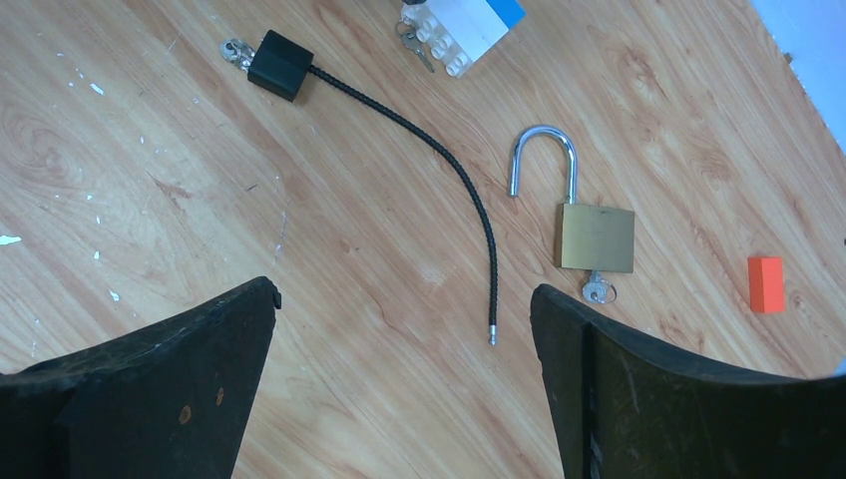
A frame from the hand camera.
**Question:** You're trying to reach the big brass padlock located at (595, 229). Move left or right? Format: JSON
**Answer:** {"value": "right"}

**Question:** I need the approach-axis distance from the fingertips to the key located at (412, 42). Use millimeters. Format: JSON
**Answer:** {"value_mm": 226}

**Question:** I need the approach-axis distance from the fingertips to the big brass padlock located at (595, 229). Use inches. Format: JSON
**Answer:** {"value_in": 5.4}

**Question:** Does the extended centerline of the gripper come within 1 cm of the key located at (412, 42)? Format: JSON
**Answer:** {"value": false}

